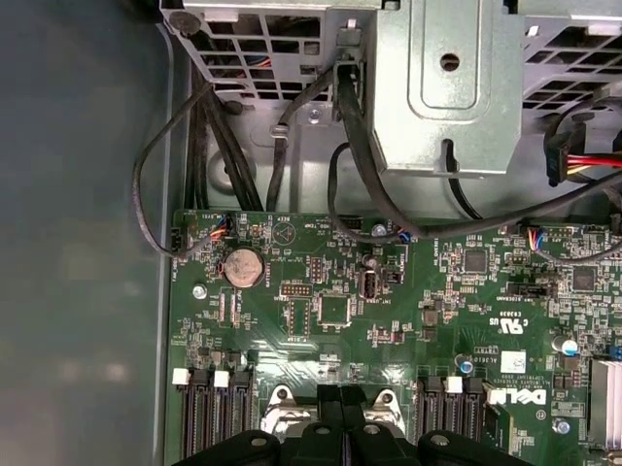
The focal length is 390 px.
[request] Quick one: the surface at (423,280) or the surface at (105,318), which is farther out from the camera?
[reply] The surface at (423,280)
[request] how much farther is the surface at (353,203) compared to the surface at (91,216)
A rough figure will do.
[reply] 8 centimeters
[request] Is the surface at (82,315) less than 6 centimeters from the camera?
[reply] No
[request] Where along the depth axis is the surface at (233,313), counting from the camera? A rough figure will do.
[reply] 21 centimeters
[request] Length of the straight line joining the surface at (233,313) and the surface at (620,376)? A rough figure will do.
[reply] 20 centimeters
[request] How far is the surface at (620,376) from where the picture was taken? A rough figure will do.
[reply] 19 centimeters
